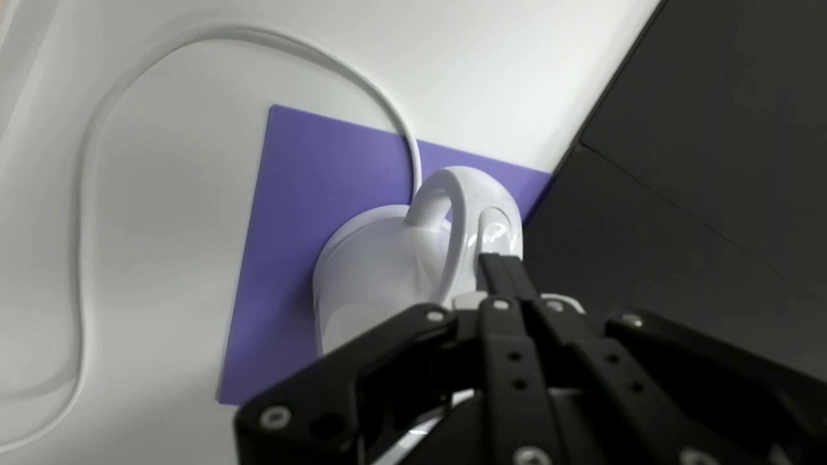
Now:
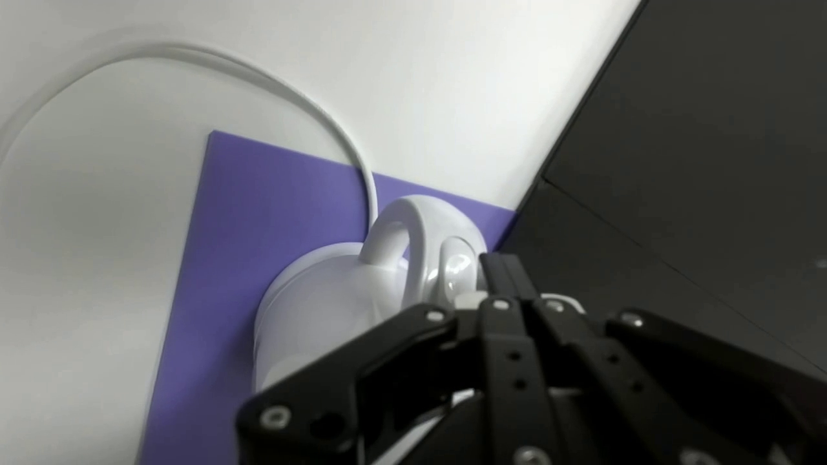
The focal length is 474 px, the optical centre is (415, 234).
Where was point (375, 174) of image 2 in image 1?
[419, 141]
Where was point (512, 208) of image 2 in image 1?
[549, 170]
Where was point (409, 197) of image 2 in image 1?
[451, 169]
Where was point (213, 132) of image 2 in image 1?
[273, 106]
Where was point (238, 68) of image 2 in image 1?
[294, 46]
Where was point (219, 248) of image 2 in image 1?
[281, 211]
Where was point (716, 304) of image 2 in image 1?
[751, 263]
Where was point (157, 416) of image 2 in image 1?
[233, 356]
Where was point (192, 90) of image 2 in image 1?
[255, 68]
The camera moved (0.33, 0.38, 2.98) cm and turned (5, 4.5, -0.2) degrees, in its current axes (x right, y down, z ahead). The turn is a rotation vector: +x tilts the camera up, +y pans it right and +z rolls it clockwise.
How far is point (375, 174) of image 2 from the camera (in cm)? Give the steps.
In image 1: (419, 141)
Lens distortion: small
Without the rotation = (419, 141) rotated by (-5, -4.5, 0.2) degrees = (382, 183)
Parallax in y = 183 - 174 = 9 px, too small to triangulate
Estimated depth: about 34.1 cm
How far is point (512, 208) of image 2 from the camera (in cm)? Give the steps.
In image 1: (549, 170)
Lens distortion: small
Without the rotation = (549, 170) rotated by (-5, -4.5, 0.2) degrees = (509, 213)
Parallax in y = 213 - 208 = 5 px, too small to triangulate
Estimated depth: about 37.6 cm
